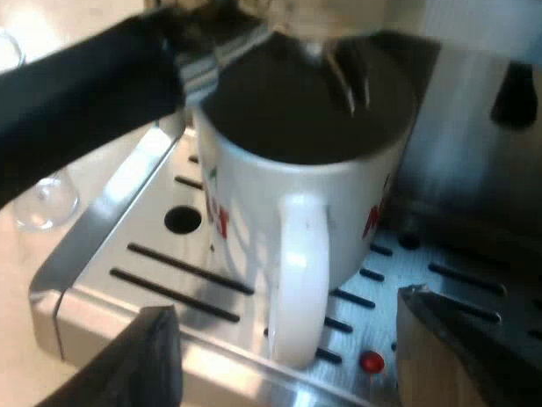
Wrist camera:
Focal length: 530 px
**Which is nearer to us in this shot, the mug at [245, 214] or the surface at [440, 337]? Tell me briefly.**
Pretty sure it's the surface at [440, 337].

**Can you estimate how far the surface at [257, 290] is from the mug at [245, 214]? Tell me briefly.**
2.2 inches or so.

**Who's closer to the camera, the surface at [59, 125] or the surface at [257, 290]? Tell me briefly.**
That's the surface at [59, 125].

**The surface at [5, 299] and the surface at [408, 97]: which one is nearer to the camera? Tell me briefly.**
It looks like the surface at [408, 97] is nearer.

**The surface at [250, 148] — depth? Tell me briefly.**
Roughly 7.1 inches.

